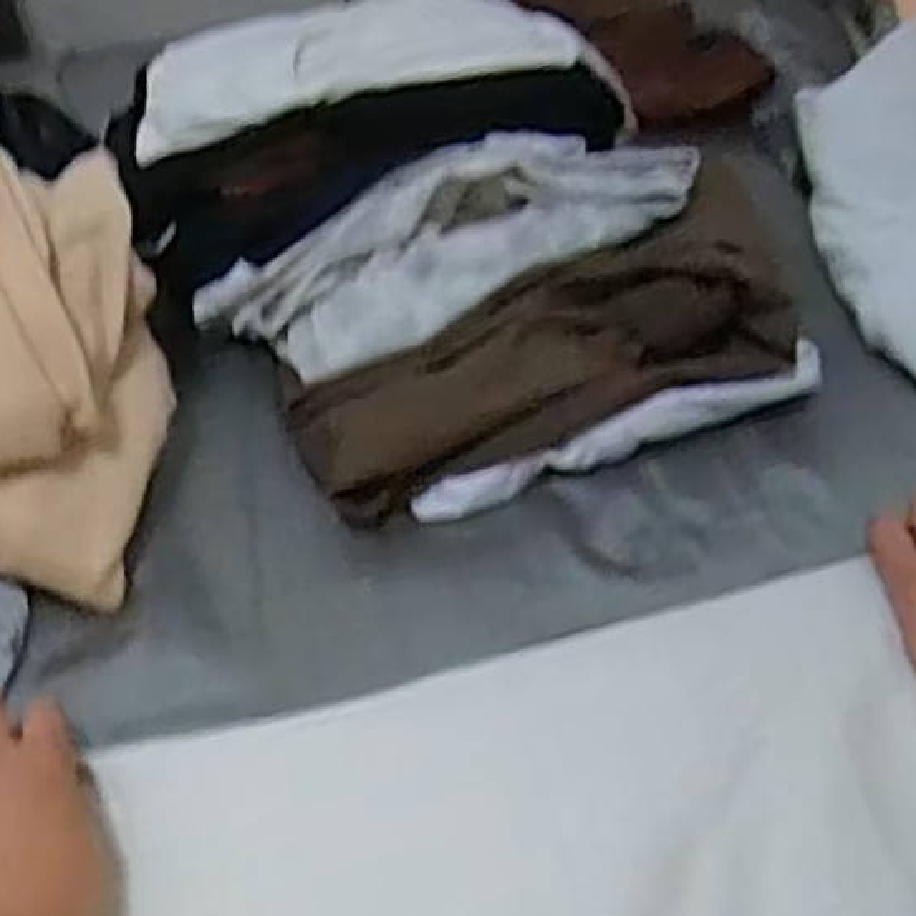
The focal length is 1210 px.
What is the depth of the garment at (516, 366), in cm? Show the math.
Opposite edges: (315, 483), (778, 261)
True size: about 27.7 cm
Apparent size = sqrt((778 - 315)^2 + (483 - 261)^2) = 513 px
Distance from the camera = focal length * true size / apparent size = 1210 * 27.7 / 513 = 65.3 cm
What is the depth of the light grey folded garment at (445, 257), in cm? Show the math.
Opposite edges: (274, 353), (689, 147)
True size: about 27.0 cm
Apparent size = sqrt((689 - 274)^2 + (353 - 147)^2) = 463 px
Distance from the camera = focal length * true size / apparent size = 1210 * 27.0 / 463 = 70.6 cm
